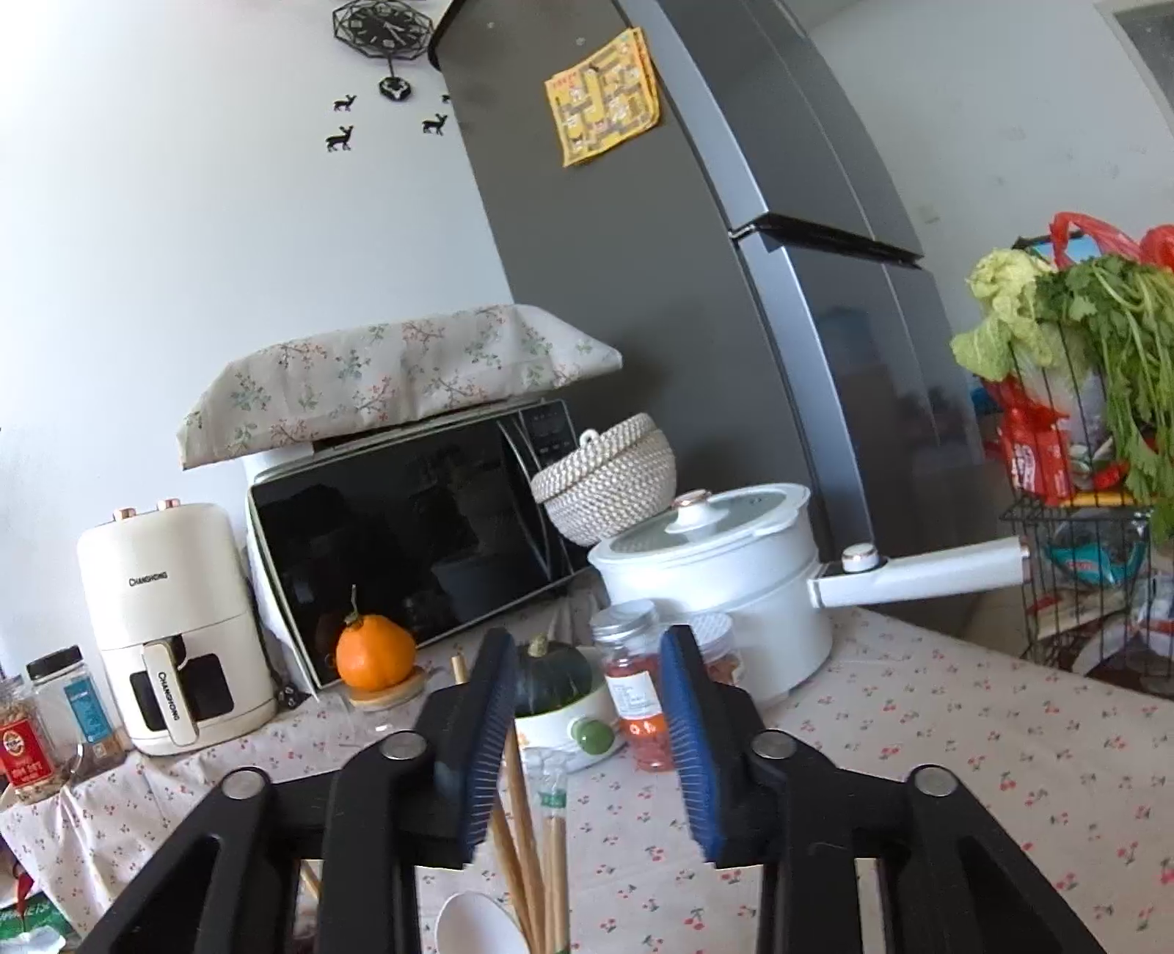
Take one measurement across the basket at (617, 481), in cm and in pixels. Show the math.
Actual span ≈ 16.1 cm
Opposite edges: (545, 510), (669, 448)
Span in the image = √((669 - 545)² + (510 - 448)²) = 139 px
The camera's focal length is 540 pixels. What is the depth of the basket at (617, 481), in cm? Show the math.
Depth = focal length × actual span / span in the image = 540 × 16.1 / 139 = 62.5 cm
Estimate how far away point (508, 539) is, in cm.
72.0
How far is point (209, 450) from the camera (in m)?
0.445
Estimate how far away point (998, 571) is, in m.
0.356
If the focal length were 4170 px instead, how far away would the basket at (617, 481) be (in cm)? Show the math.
Depth = focal length × actual span / span in the image = 4170 × 16.1 / 139 = 483.0 cm
